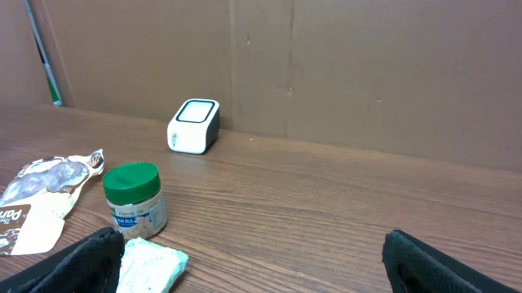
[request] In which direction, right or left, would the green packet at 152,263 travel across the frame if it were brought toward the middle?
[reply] right
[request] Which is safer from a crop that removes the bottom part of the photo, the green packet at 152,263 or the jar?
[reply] the jar
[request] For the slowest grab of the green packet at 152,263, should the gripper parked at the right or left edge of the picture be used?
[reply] right
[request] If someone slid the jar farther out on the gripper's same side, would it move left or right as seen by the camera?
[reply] left
